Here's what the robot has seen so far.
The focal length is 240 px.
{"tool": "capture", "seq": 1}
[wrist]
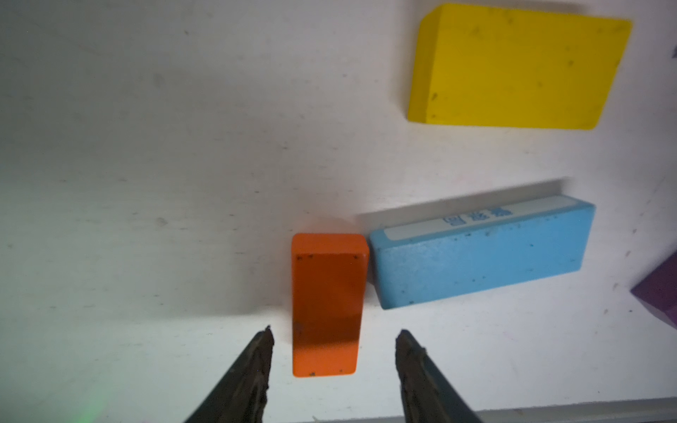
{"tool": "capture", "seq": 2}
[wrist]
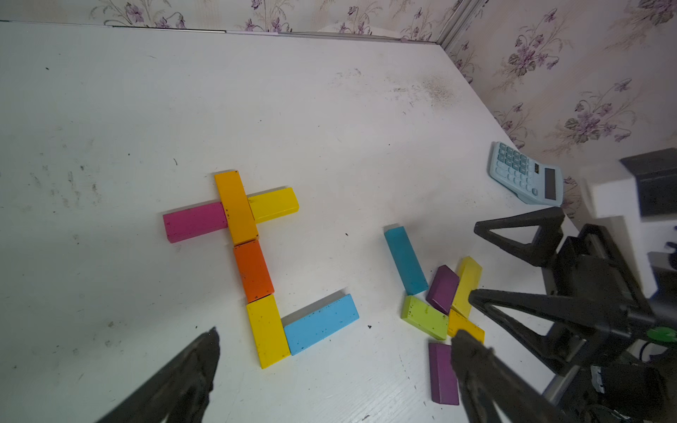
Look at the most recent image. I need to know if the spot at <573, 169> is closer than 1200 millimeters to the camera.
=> Yes.
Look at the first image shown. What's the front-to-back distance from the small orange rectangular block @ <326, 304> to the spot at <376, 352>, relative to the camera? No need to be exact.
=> 34 millimeters.
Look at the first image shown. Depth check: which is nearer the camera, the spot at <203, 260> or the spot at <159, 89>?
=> The spot at <159, 89>.
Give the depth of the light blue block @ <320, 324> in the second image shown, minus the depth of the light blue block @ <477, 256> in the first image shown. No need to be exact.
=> 172 millimeters.
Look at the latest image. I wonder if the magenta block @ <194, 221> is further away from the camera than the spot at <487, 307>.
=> Yes.
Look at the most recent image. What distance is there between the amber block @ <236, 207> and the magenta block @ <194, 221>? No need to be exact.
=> 46 millimeters.
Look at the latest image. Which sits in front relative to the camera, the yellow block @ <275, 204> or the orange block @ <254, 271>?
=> The orange block.
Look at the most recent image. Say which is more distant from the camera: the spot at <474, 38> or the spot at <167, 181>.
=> The spot at <474, 38>.
